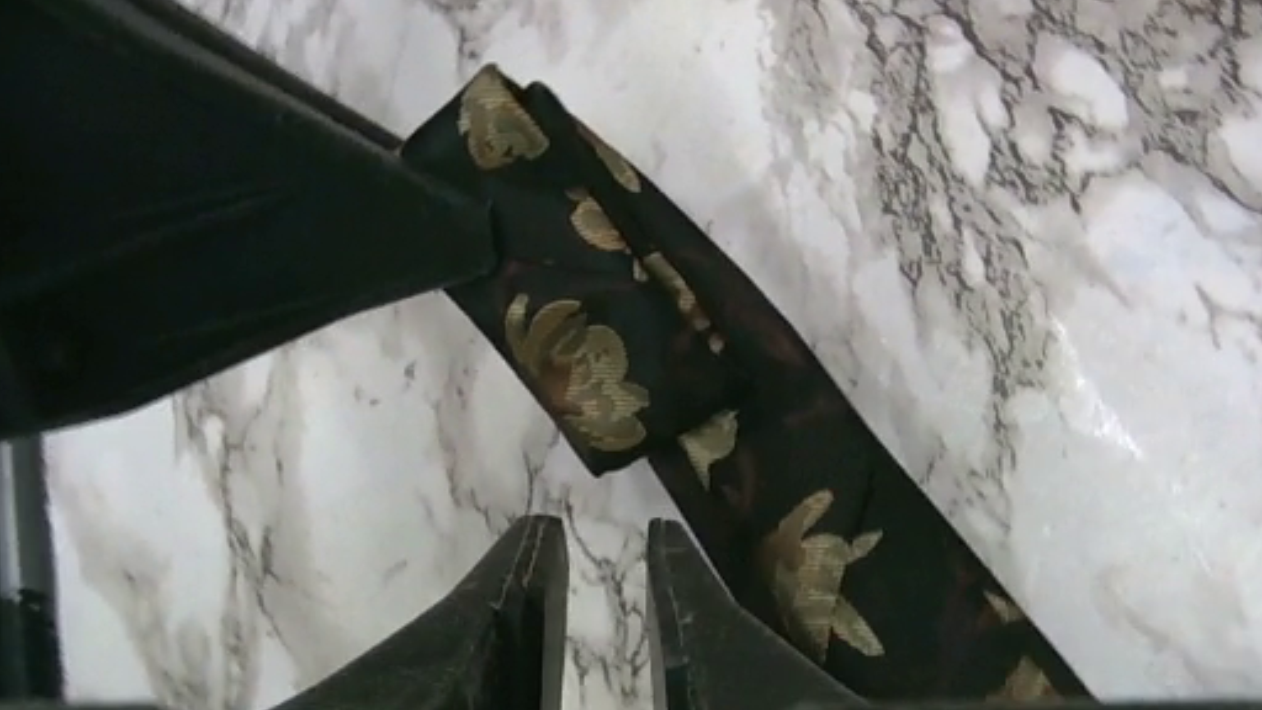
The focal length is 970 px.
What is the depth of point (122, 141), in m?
0.139
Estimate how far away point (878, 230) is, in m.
0.200
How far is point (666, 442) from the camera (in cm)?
19.0
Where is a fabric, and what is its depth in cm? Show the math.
Pixel: (634, 329)
Endpoints: (666, 487), (810, 356)
Apparent span = √((810 − 666)² + (487 − 356)²) = 195 px
True span ≈ 3.9 cm
Distance from the camera = focal length × true span / apparent span = 970 × 3.9 / 195 = 19.4 cm
